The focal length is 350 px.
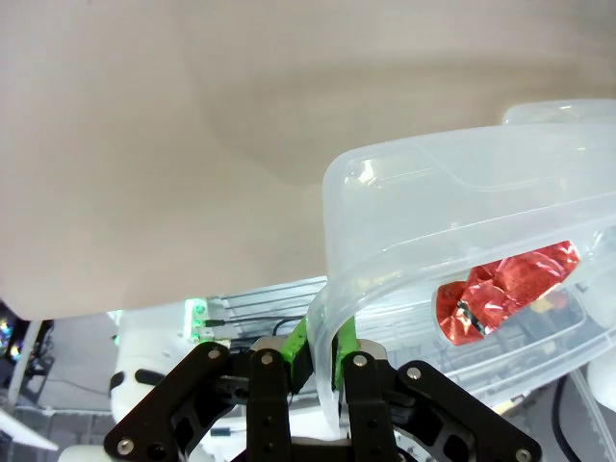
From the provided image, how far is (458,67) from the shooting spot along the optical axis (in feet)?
0.84

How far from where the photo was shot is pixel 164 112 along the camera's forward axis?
25.4 centimetres

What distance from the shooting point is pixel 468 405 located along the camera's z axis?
0.300 ft

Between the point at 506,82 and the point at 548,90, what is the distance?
60 mm

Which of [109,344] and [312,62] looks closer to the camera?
[312,62]

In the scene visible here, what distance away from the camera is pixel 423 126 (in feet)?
0.96

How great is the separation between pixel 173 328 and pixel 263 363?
471 mm

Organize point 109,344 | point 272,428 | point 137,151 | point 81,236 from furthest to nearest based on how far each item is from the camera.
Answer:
1. point 109,344
2. point 81,236
3. point 137,151
4. point 272,428

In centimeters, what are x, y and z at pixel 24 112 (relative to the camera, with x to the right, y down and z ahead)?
(-25.3, -11.0, 22.2)

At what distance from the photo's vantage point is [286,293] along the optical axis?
0.63 metres

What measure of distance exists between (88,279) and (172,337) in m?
0.20

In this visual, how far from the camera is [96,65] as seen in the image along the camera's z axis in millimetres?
216

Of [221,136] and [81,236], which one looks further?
[81,236]

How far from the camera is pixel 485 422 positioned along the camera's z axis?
3.29 inches

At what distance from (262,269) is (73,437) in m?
3.50

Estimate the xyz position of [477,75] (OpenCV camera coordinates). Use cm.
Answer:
(15.1, -14.3, 26.2)

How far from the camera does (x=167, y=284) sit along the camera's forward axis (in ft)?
1.25

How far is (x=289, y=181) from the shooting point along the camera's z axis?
0.31 metres

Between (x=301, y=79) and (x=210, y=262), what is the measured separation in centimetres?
21.3

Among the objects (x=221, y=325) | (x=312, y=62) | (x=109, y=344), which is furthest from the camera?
(x=109, y=344)

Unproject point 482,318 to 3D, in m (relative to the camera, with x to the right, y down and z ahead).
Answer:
(0.135, 0.064, 0.243)

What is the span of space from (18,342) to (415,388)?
78.99 inches

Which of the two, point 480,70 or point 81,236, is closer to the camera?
point 480,70
